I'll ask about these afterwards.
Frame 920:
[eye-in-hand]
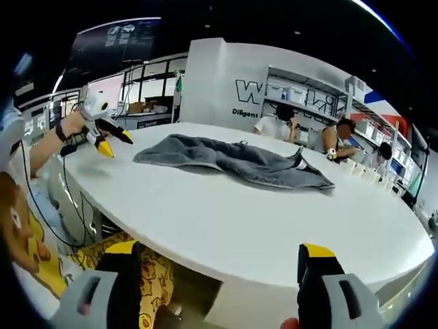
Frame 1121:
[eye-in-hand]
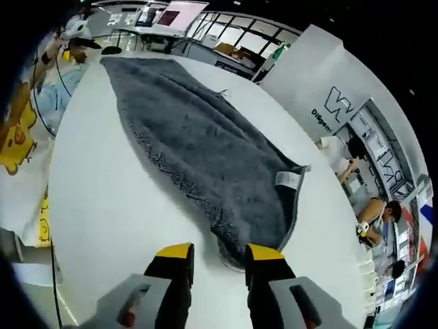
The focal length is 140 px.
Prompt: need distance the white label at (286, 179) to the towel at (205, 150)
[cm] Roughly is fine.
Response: 15 centimeters

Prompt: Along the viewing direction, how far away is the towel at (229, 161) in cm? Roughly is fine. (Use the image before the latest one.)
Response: 39 centimeters

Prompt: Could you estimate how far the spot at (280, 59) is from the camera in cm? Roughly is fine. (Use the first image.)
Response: 204 centimeters

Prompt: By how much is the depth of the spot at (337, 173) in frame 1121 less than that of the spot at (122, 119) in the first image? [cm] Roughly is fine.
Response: 79 centimeters

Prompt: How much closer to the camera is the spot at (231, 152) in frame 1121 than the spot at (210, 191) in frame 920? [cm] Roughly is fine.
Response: 6 centimeters

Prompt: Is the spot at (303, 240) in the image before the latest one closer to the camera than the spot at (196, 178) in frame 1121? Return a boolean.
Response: false

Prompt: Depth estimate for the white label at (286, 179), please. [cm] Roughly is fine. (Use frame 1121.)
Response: 24 centimeters

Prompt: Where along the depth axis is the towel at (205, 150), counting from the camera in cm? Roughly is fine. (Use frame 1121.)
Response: 22 centimeters

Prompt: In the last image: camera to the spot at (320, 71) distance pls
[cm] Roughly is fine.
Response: 160 centimeters

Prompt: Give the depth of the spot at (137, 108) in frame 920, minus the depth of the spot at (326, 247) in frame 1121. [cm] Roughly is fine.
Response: 222 centimeters

